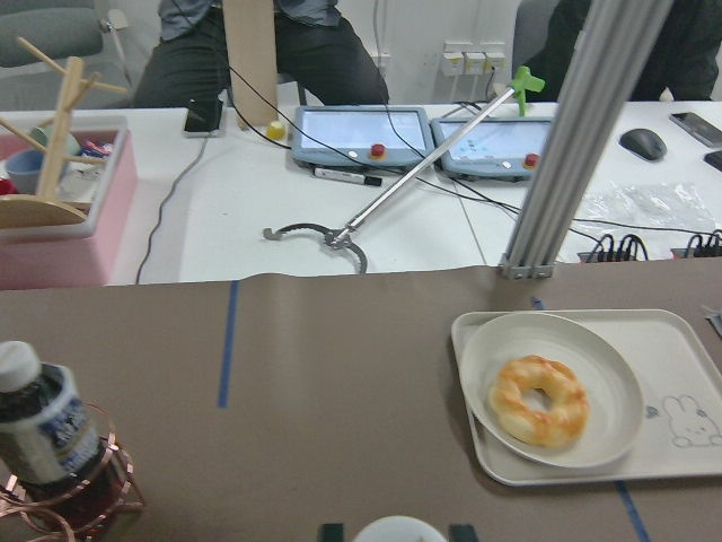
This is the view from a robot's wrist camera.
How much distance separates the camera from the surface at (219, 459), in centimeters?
52.2 centimeters.
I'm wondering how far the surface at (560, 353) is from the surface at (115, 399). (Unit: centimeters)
50.5 centimeters.
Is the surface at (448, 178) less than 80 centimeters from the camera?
No.
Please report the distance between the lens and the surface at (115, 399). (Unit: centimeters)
56.4 centimeters.
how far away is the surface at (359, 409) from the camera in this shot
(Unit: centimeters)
56.7 centimeters.
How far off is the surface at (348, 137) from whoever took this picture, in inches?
43.9 inches.
